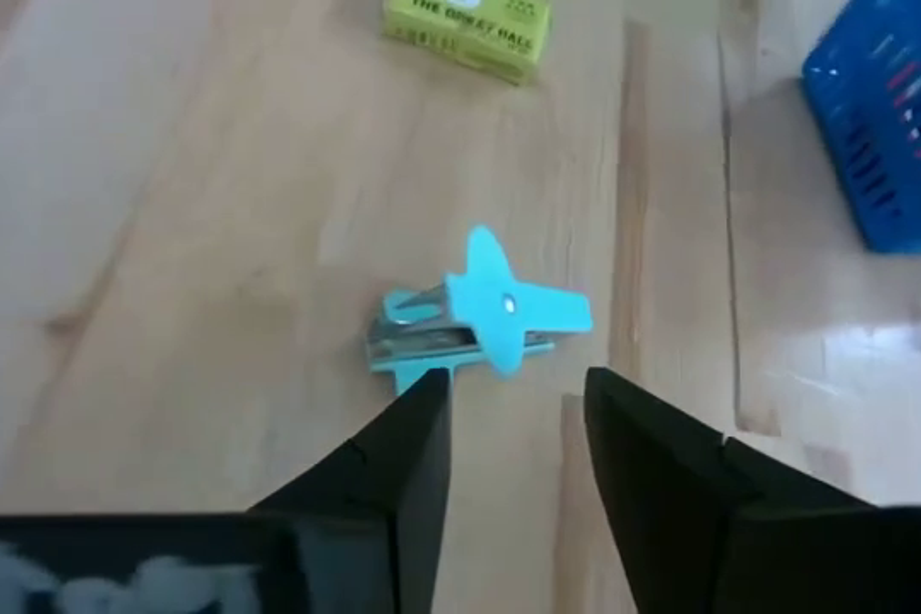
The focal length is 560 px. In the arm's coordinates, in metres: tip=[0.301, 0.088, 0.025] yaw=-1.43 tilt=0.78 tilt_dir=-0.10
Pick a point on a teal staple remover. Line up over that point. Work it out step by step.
Teal staple remover: at (493, 318)
Going straight down, the gripper lands at: (481, 436)
Error right in the image: about -0.005 m, after correcting for the viewing angle (in raw pixels, the point is right of the landing spot)
Error up in the image: about 0.020 m
Image right, in the arm's axes = (cos(yaw), sin(yaw)) = (cos(-1.43), sin(-1.43)) = (0.140, -0.990)
Image up, in the arm's axes = (-sin(yaw), cos(yaw)) = (0.990, 0.140)
Move = error right * image right + error up * image up = -0.005 * (0.140, -0.990) + 0.020 * (0.990, 0.140) = (0.019, 0.008) m
New position = tip + move = (0.301, 0.088) + (0.019, 0.008) = (0.320, 0.096) m
Length of the move = sqrt(0.019^2 + 0.008^2) = 0.021 m
Lined up before moving (within 0.02 m)? 0.021 >= 0.02, so no
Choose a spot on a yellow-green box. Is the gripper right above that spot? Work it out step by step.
Yellow-green box: at (490, 33)
Going straight down, the gripper lands at: (481, 436)
Error right in the image: about -0.002 m
Error up in the image: about 0.123 m
Image right, in the arm's axes = (cos(yaw), sin(yaw)) = (cos(-1.43), sin(-1.43)) = (0.140, -0.990)
Image up, in the arm's axes = (-sin(yaw), cos(yaw)) = (0.990, 0.140)
Move = error right * image right + error up * image up = -0.002 * (0.140, -0.990) + 0.123 * (0.990, 0.140) = (0.121, 0.019) m
New position = tip + move = (0.301, 0.088) + (0.121, 0.019) = (0.422, 0.107) m
Length of the move = sqrt(0.121^2 + 0.019^2) = 0.122 m
Lined up (within 0.02 m)? 0.122 >= 0.02, so no
